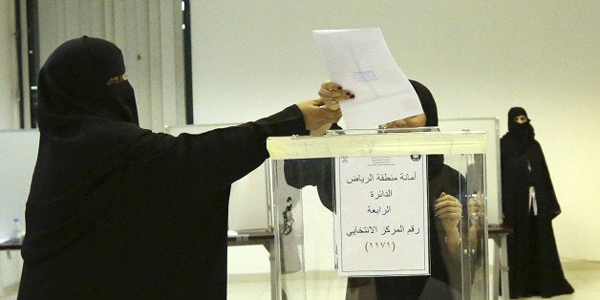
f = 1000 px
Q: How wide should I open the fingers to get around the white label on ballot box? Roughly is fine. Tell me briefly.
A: Around 0.2 meters, I'd say.
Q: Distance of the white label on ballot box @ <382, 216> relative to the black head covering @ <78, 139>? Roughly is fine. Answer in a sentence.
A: They're about 1.0 meters apart.
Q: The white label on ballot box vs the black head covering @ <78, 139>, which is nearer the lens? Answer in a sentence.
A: That's the white label on ballot box.
